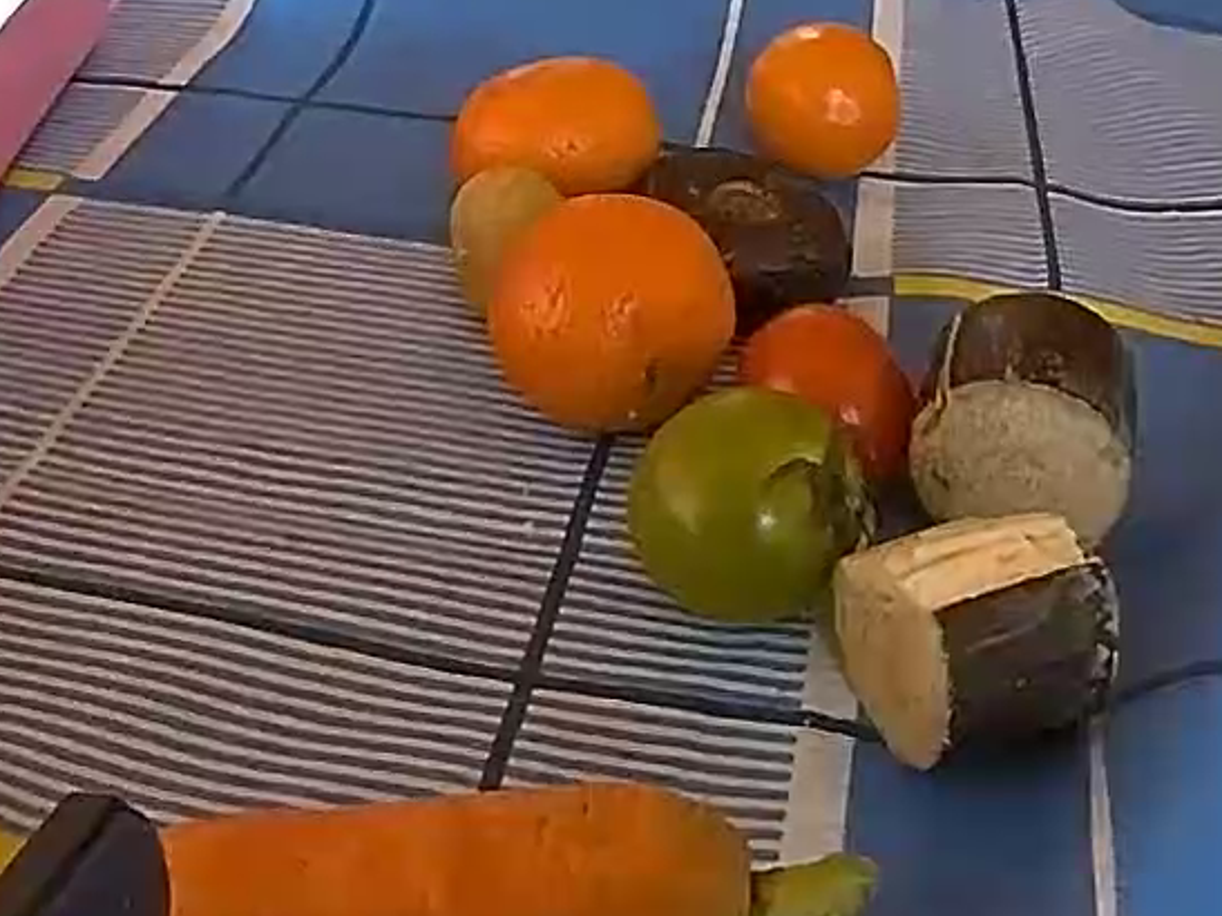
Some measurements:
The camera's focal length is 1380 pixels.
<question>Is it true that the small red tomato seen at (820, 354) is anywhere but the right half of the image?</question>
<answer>No.</answer>
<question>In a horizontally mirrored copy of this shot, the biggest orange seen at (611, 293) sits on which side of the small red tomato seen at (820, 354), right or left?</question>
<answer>Right.</answer>
